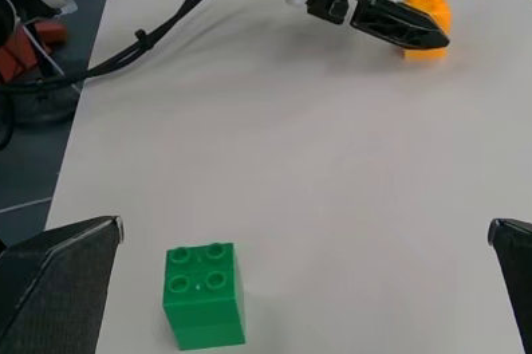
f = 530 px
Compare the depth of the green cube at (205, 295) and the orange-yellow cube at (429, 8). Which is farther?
the orange-yellow cube

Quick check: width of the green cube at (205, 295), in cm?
3.2 cm

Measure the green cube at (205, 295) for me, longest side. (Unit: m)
0.046 m

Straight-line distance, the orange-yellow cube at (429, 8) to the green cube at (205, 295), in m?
0.280 m

